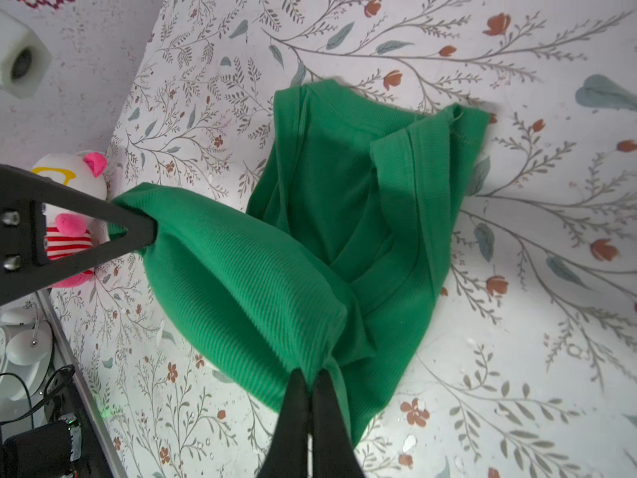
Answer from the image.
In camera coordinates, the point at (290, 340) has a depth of 0.097 meters.
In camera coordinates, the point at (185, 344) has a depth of 0.291 meters.
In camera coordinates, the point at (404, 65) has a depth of 0.215 meters.
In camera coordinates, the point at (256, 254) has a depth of 0.116 meters.
